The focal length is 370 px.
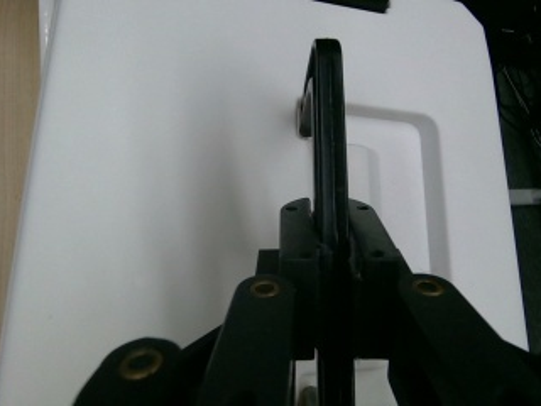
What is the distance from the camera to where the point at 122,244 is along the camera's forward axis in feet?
0.594

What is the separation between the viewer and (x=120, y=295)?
0.175 meters

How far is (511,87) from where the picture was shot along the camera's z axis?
147.6 cm

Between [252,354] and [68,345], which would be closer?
[252,354]

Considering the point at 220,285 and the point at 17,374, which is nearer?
the point at 17,374

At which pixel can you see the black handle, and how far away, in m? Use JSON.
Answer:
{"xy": [327, 127], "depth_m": 0.091}

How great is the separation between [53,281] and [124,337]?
4.0cm

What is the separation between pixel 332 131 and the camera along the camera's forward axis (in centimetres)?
9.0

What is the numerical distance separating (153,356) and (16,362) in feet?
0.413

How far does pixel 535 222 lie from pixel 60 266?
1.686 metres

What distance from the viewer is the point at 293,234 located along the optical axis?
0.087 meters

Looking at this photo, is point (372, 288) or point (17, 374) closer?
point (372, 288)

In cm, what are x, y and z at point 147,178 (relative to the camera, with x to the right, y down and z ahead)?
(-6.2, -1.3, 19.2)

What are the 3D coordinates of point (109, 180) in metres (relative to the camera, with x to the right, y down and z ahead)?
(-0.080, -0.011, 0.187)

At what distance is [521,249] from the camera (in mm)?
1340

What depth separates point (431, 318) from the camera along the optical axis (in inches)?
2.41

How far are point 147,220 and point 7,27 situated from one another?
25.4 centimetres

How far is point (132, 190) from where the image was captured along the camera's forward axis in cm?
18.9
